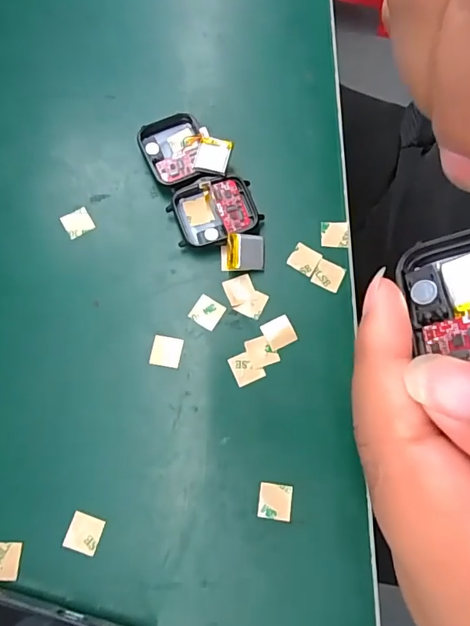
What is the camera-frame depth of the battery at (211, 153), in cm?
25.9
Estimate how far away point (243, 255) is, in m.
0.25
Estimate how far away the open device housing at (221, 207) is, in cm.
25.8
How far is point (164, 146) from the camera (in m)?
0.27
